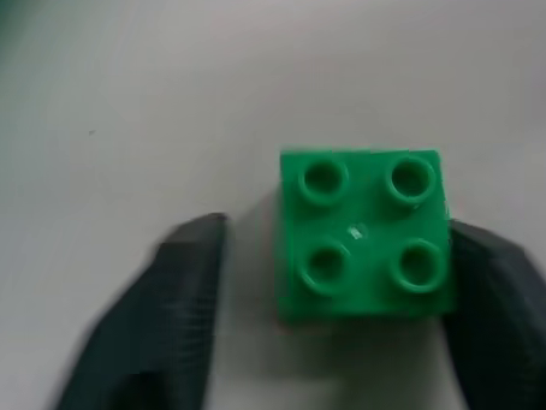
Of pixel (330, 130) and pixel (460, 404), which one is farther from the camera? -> Pixel (330, 130).
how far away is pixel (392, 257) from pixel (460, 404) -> 1.3 inches.
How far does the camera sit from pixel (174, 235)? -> 3.5 inches.
